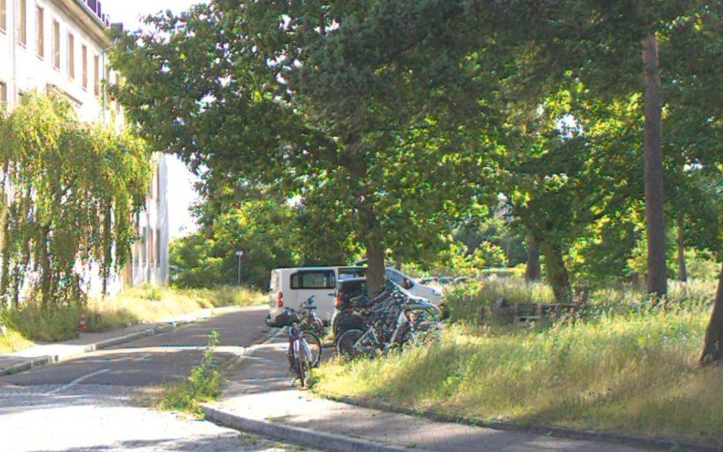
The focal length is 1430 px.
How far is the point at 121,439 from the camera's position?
13835 mm

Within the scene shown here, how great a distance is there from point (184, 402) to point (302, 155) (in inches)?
587

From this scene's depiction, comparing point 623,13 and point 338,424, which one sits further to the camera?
point 623,13

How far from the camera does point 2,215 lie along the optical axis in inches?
1824

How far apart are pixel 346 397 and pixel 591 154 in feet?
133

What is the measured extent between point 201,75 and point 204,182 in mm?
2701

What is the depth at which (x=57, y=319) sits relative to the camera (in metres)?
37.0

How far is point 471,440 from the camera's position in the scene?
1337 cm

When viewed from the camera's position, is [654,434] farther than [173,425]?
No

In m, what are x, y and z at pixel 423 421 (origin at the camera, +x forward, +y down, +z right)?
(14.95, 1.93, 0.63)

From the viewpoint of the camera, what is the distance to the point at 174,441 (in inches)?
544

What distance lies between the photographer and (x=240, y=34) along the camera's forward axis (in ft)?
99.1

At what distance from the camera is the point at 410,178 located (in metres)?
33.3

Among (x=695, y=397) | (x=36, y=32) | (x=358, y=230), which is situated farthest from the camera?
(x=36, y=32)

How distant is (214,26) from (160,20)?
1.37 m

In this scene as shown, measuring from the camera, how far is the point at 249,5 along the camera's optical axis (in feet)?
96.3

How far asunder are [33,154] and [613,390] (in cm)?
2838

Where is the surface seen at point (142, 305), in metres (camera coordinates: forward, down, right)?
(60.43, 3.18, -9.30)

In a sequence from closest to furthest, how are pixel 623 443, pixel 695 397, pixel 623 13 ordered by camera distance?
pixel 623 443 → pixel 695 397 → pixel 623 13

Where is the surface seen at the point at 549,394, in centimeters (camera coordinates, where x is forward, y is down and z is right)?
(1536, 169, 196)

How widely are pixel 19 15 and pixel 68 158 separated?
9.62 m

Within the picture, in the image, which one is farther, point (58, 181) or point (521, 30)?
point (58, 181)

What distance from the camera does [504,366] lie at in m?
18.6
